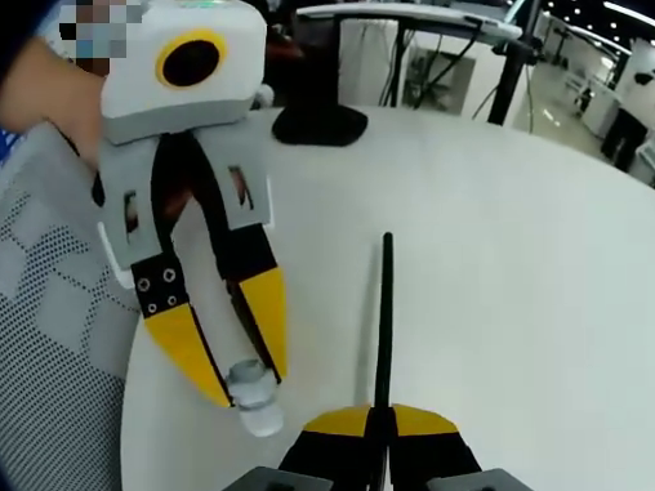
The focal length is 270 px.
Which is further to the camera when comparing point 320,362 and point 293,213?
point 293,213

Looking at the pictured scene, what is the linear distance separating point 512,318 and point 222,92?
205 mm

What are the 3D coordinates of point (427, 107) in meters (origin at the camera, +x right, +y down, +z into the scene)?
(0.730, -1.107, 1.846)

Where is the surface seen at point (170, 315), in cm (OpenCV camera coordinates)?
(-6.4, 2.5, 9.4)

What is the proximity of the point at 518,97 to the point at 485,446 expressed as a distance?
1929 millimetres

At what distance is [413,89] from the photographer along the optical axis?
1.883 m

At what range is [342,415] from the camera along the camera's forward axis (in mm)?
85

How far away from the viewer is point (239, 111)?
4.70 inches

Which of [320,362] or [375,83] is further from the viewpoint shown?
[375,83]

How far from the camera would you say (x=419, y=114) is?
30.7cm

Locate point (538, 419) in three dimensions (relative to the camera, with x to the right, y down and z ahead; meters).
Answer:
(0.119, 0.100, 0.098)

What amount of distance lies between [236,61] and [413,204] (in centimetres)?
16.2

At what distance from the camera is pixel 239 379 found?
98mm

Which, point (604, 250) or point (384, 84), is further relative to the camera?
point (384, 84)

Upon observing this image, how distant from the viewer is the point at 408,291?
0.159 metres

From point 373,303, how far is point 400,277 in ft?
0.083

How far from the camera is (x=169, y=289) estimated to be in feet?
0.318

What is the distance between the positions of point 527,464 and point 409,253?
0.521 ft

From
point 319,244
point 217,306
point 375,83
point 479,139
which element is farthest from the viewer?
point 375,83

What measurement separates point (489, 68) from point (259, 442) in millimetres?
1759

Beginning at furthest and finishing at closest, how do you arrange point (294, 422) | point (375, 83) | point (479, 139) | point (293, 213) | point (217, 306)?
point (375, 83)
point (479, 139)
point (293, 213)
point (217, 306)
point (294, 422)

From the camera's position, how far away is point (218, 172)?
0.119 meters

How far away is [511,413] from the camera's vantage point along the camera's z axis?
0.105 m
